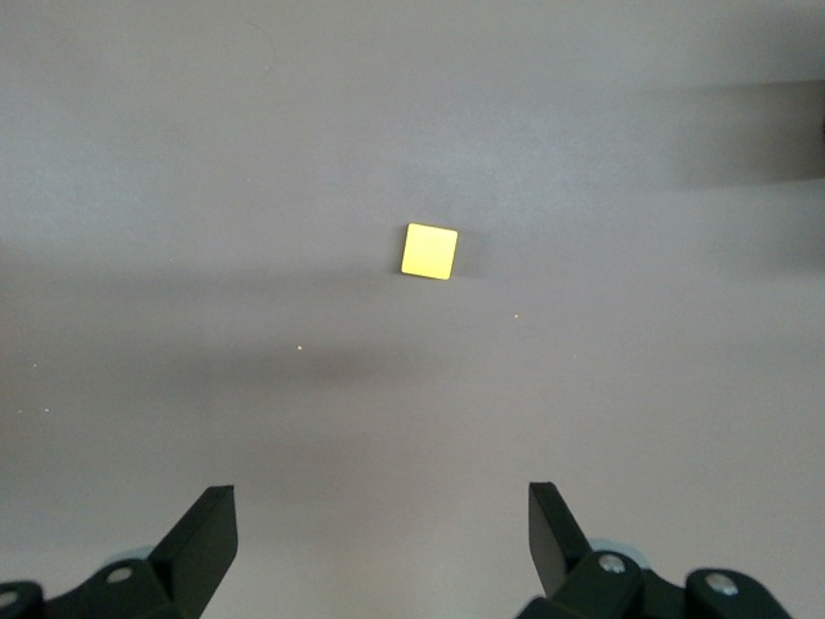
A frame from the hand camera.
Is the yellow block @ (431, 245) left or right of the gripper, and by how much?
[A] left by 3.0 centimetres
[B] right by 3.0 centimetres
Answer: B
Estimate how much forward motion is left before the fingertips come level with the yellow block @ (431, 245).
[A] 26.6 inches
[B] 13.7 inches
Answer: B
